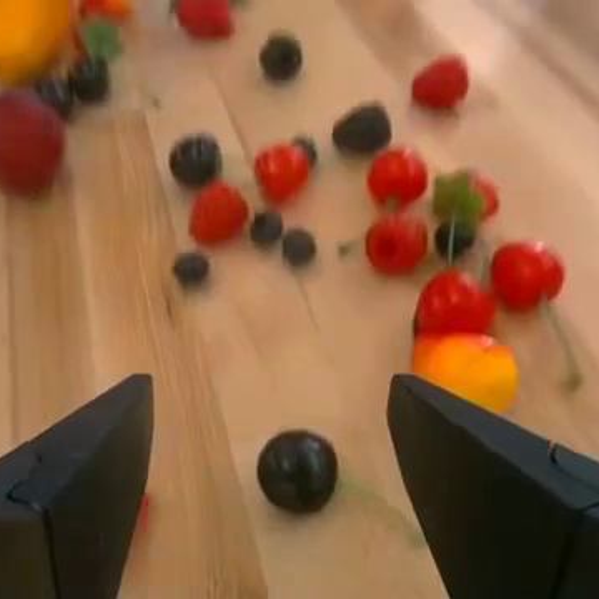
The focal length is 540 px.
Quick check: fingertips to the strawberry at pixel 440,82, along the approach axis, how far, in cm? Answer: 18.7
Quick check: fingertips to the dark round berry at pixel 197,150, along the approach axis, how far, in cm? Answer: 15.8
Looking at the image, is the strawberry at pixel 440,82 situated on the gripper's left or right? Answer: right
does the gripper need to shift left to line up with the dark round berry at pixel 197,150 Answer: Yes
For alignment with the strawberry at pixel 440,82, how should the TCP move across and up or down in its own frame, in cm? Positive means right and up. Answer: [9.1, 6.8]
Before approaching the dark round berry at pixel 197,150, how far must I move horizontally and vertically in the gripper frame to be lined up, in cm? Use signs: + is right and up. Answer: [-2.6, 3.8]
